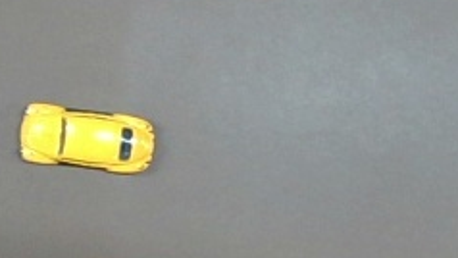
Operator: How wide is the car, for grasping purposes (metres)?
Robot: ~0.042 meters.
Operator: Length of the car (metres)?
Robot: ~0.105 meters.
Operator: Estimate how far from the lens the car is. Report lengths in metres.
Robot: ~0.570 meters.
